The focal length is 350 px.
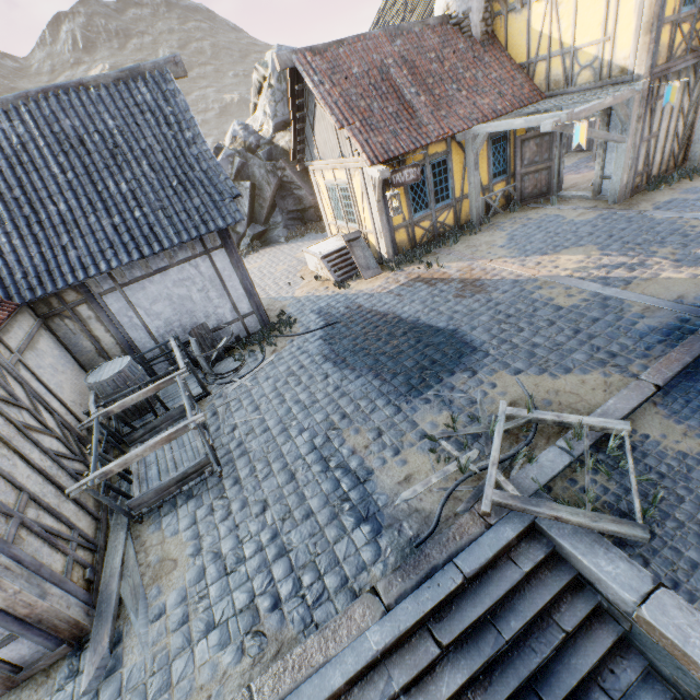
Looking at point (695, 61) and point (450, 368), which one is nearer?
point (450, 368)

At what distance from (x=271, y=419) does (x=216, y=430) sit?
1134 mm

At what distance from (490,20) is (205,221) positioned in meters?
11.3

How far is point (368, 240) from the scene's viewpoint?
1130cm

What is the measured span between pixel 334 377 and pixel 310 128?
874 centimetres

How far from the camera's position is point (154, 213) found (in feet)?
22.7

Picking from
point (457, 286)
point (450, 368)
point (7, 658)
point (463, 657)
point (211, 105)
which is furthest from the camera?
point (211, 105)

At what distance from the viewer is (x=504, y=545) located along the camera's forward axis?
3799 millimetres

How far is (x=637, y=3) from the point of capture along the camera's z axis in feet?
26.9

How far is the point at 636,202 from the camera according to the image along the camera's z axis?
32.8ft

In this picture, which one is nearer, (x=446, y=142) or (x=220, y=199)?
(x=220, y=199)

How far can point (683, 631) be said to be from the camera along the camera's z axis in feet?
9.64

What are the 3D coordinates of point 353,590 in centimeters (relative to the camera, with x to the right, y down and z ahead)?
(4, 262, 383)

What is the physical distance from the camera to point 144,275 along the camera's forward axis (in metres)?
7.61

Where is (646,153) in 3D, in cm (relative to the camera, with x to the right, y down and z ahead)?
(843, -557, 994)

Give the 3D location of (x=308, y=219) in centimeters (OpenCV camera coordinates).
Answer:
(-204, -651, 1742)

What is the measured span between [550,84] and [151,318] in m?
13.1

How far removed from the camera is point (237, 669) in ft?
11.5

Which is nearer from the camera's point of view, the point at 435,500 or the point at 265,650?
the point at 265,650

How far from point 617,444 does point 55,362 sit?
9220 millimetres

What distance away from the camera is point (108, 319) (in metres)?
7.61

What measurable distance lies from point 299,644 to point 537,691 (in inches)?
92.1

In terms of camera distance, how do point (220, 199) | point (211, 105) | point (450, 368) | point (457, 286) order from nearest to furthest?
1. point (450, 368)
2. point (220, 199)
3. point (457, 286)
4. point (211, 105)
